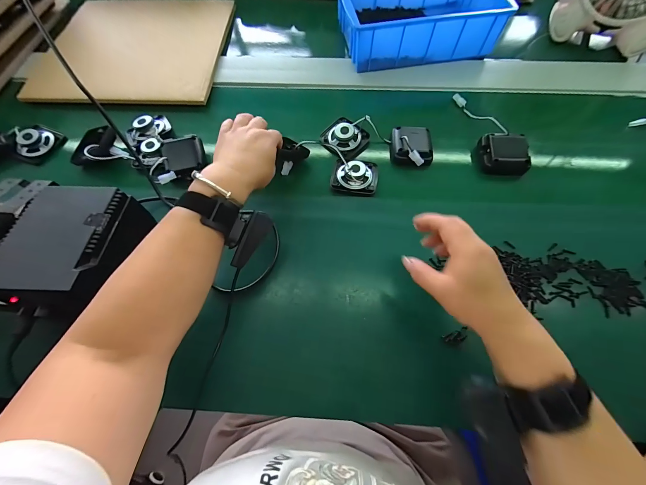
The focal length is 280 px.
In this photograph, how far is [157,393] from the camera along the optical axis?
250 millimetres

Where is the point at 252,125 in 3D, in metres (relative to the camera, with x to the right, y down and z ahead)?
(-0.093, -0.153, 0.367)

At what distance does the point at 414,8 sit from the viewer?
0.630 m

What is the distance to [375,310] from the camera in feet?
1.386

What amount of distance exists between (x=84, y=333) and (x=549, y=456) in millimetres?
406

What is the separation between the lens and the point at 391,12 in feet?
2.036

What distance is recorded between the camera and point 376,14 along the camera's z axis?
0.623 meters

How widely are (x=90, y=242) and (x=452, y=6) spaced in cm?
82.9

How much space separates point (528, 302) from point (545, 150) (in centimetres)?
59.2

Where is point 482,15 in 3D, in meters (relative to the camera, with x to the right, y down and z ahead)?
(0.282, -0.402, 0.497)

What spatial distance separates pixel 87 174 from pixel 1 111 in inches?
10.17

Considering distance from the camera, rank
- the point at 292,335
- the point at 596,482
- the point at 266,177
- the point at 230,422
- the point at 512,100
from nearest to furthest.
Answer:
the point at 596,482 < the point at 266,177 < the point at 292,335 < the point at 230,422 < the point at 512,100

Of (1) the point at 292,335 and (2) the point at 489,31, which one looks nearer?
(1) the point at 292,335

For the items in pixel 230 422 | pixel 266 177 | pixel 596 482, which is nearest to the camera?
pixel 596 482

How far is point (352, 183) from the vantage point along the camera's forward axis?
44.1 cm

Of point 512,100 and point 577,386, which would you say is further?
point 512,100

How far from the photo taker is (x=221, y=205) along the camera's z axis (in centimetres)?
28.7

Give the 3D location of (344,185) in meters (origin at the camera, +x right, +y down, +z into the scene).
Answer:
(0.034, -0.090, 0.443)

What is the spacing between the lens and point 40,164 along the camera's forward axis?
1.603 feet

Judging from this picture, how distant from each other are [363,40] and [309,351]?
0.535 metres

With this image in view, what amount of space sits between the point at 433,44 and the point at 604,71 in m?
0.378

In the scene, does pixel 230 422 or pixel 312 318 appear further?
pixel 230 422

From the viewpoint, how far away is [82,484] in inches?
5.98
